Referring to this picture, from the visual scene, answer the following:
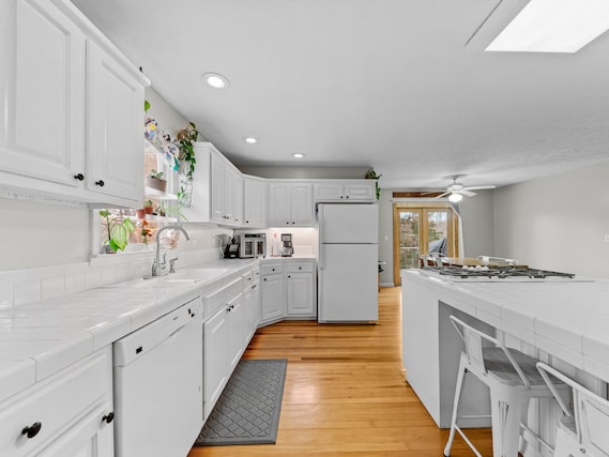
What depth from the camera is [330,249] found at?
4.15 metres

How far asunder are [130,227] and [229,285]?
2.60 feet

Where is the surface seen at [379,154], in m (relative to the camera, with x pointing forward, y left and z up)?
(4.16, -1.07, 1.05)

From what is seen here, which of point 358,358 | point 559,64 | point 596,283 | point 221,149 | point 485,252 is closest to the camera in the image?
point 596,283

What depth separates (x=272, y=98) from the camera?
98.7 inches

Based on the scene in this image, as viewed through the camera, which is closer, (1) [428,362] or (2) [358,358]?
(1) [428,362]

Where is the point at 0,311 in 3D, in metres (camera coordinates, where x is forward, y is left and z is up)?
(1.17, 1.14, -0.32)

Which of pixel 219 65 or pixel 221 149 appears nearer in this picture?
pixel 219 65

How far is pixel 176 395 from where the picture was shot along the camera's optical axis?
1.42m

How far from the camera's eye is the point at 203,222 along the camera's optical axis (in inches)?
114

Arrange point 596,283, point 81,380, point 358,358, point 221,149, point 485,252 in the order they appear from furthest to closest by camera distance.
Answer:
point 485,252
point 221,149
point 358,358
point 596,283
point 81,380

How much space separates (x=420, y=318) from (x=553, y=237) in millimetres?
5467

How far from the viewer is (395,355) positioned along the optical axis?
2979 mm

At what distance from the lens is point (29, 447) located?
27.0 inches

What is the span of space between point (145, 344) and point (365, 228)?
335 centimetres

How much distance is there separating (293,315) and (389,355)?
1648 mm

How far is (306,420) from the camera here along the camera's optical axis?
1.98 metres

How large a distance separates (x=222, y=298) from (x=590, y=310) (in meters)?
1.97

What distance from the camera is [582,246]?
5036mm

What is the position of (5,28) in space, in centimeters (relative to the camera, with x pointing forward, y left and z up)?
(97, 93, 63)

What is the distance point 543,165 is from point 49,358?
6.27 m

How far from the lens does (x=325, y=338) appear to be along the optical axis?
352cm

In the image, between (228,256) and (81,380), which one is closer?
(81,380)
